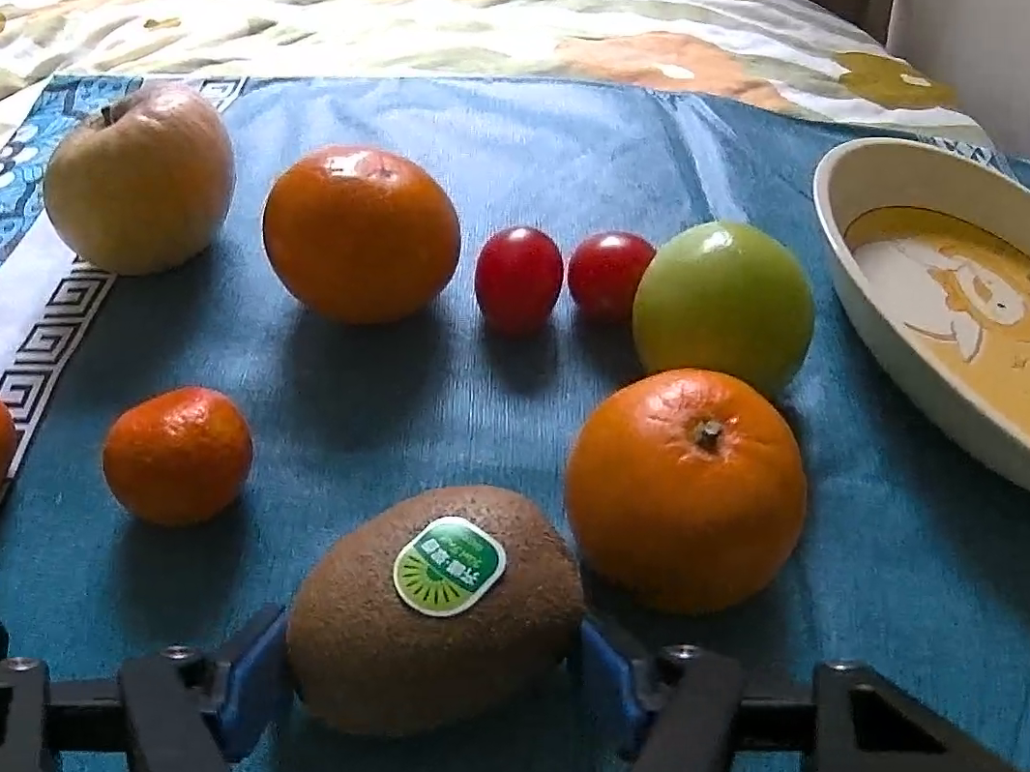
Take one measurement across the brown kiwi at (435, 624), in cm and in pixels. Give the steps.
True span ≈ 4.2 cm
Opposite edges: (380, 513), (480, 713)
Span in pixels = √((480 − 380)² + (713 − 513)²) = 224 px
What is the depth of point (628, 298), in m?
0.22
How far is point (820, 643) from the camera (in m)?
0.16
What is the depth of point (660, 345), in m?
0.19
